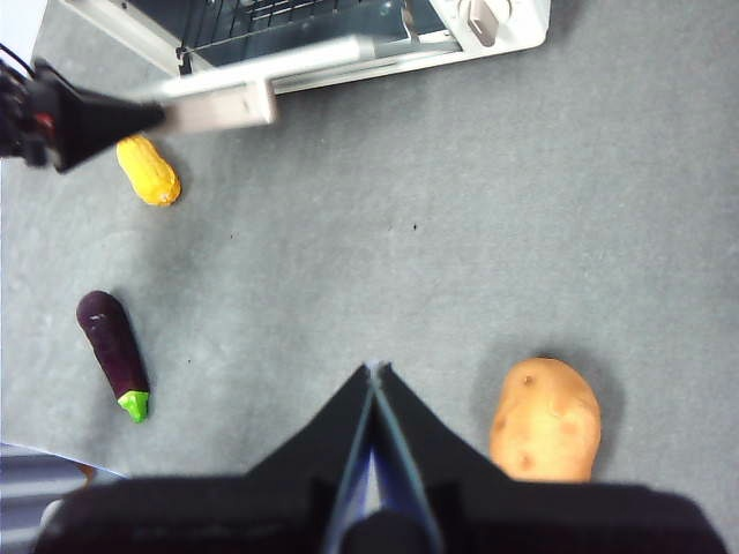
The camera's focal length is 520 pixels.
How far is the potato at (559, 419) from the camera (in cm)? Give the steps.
Actual span ≈ 6.2 cm
Edge pixels: (494, 418), (599, 421)
Span in pixels = √((599 − 494)² + (421 − 418)²) = 105 px
Distance = focal length × actual span / span in pixels = 520 × 6.2 / 105 = 30.7 cm
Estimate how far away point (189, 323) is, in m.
0.55
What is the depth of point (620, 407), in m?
0.34
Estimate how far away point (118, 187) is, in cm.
67.3
